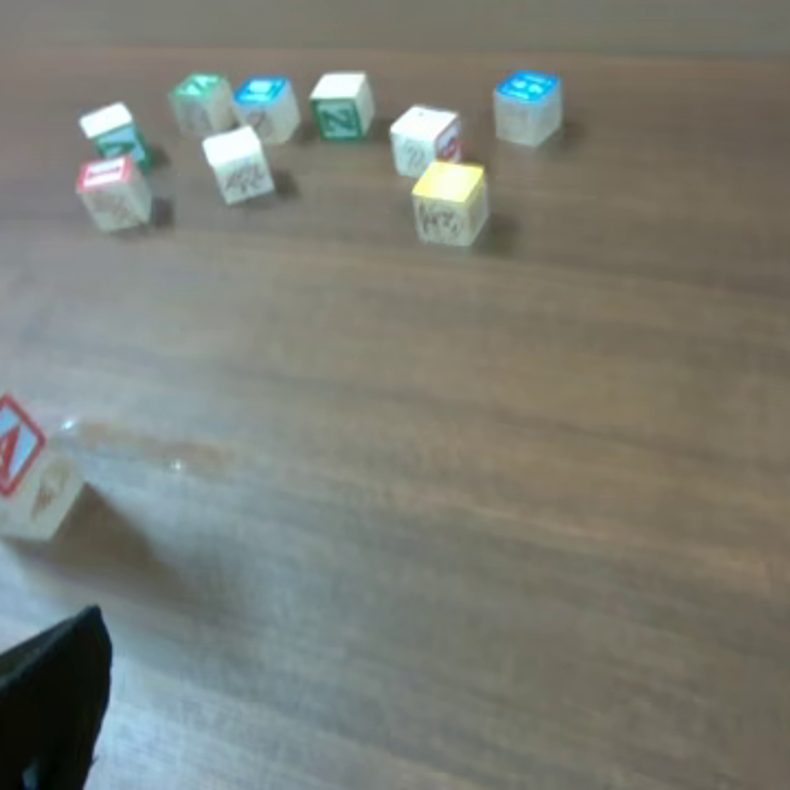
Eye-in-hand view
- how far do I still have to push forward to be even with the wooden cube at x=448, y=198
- 29.4 cm.
